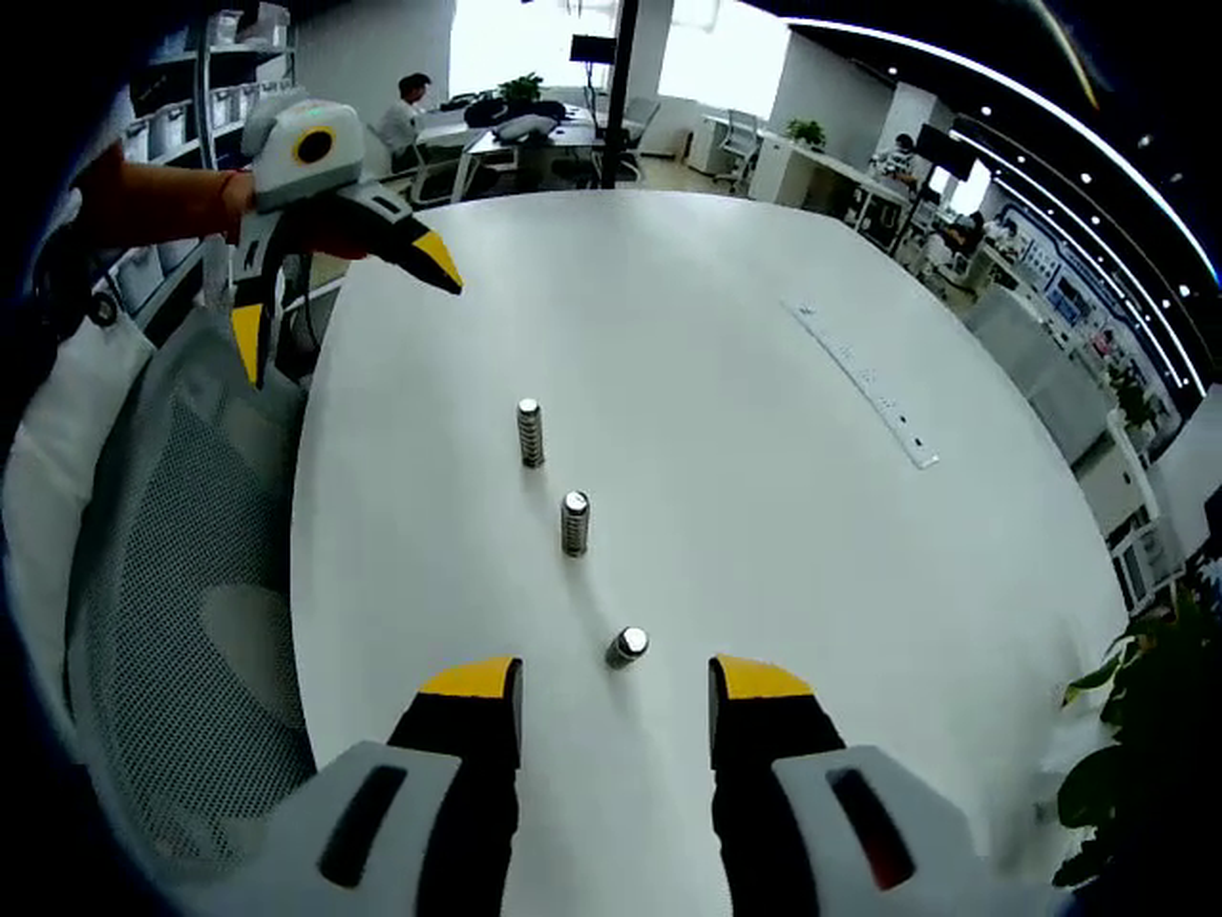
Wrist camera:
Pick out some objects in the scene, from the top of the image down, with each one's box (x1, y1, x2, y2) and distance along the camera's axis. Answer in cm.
white office desk: [451, 107, 600, 204]; 74.2 cm
white office desk: [290, 191, 1127, 917]; 31.3 cm
white power strip: [783, 302, 939, 468]; 37.1 cm
silver metal cylinder: [517, 399, 544, 468]; 25.5 cm
silver metal cylinder: [561, 491, 590, 558]; 21.4 cm

